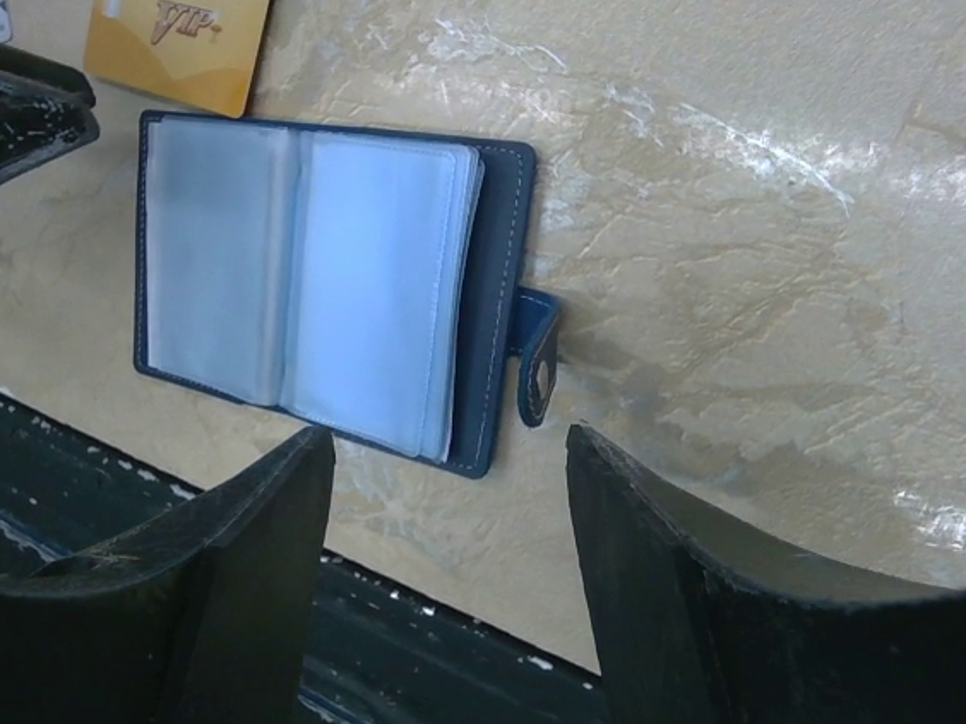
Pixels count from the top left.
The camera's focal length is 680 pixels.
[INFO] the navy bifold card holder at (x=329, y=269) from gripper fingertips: 9.2 cm.
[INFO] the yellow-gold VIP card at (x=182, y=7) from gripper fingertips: 19.5 cm.
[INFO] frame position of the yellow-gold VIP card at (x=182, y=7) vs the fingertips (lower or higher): Higher.
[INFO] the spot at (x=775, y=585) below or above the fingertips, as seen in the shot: Below.
